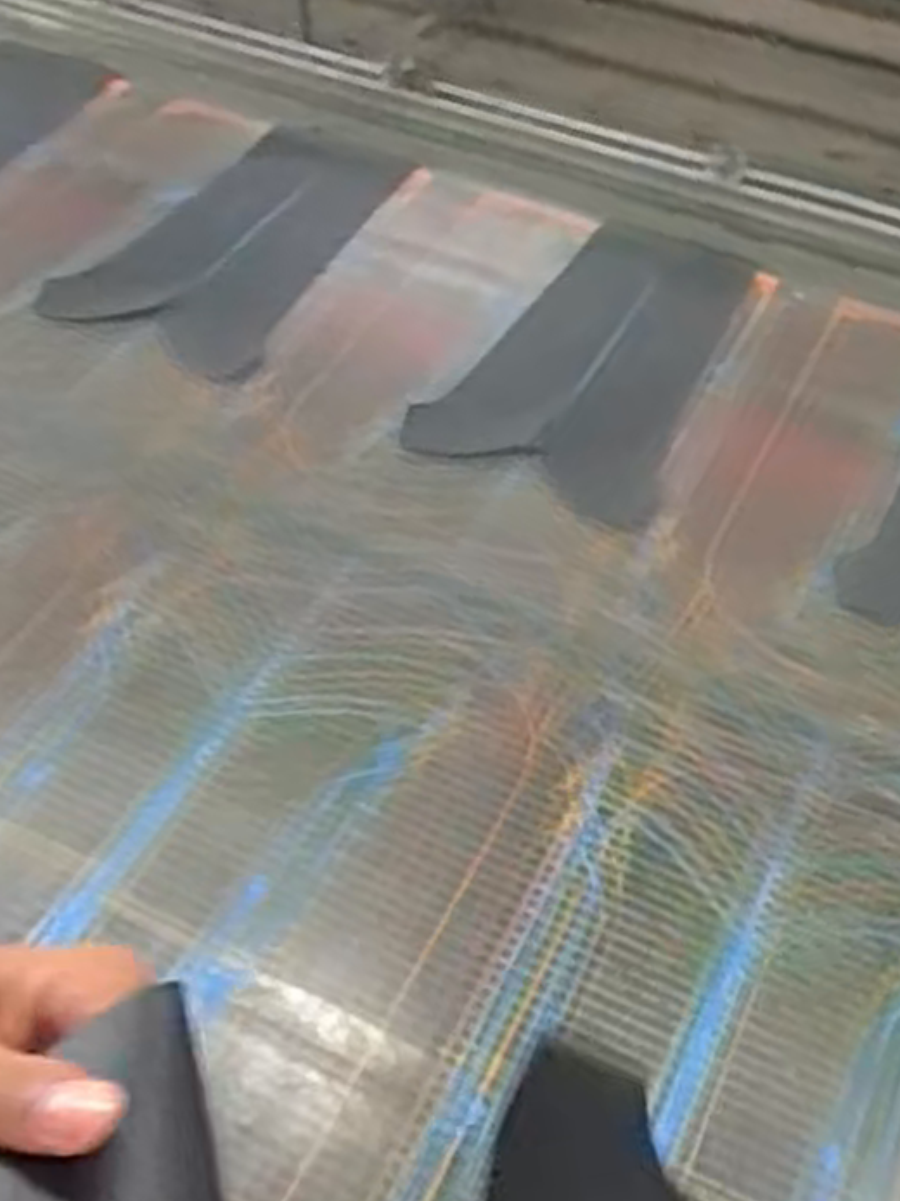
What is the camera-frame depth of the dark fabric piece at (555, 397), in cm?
125.3
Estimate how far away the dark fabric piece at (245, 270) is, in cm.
133.6
